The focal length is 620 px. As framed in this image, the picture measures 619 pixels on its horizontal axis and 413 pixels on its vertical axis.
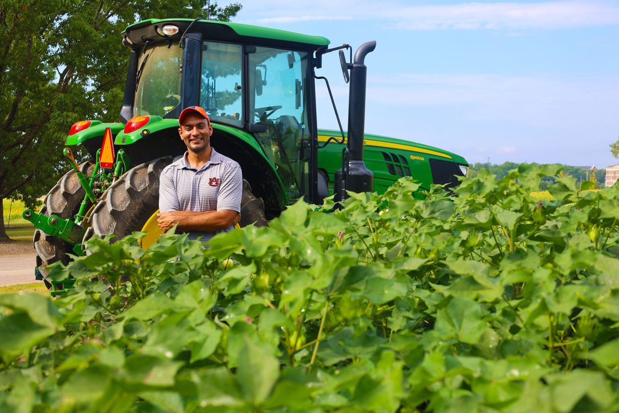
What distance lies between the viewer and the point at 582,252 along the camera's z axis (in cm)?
106

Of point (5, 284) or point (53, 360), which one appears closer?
point (53, 360)

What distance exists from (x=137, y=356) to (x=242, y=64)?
16.8 feet

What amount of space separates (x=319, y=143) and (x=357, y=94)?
131cm

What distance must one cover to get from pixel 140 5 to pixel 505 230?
18.7 meters

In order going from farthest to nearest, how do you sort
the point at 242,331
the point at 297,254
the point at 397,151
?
the point at 397,151 → the point at 297,254 → the point at 242,331

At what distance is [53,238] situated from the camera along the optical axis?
5895mm

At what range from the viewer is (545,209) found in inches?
56.3

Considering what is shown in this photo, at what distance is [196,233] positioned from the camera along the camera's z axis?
3.86m

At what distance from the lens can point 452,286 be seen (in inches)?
41.3

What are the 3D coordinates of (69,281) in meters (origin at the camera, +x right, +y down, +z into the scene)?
(-1.65, 0.52, 4.25)

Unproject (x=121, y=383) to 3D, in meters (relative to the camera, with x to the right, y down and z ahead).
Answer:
(-0.22, 0.21, 0.72)

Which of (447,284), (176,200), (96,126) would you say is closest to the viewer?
(447,284)

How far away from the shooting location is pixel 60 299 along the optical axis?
1.15 metres

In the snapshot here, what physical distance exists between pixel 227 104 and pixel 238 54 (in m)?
0.48

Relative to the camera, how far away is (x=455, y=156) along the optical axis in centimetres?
937

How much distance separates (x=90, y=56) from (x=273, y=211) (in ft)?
41.4

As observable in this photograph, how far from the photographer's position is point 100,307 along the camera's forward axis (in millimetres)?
1349

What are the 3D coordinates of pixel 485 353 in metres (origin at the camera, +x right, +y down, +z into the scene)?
(0.29, 0.24, 1.01)

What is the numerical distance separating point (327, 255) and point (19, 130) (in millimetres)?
18366

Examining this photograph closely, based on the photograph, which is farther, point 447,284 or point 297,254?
point 447,284

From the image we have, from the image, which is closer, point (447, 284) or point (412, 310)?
point (412, 310)

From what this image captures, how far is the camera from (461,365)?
2.83 feet
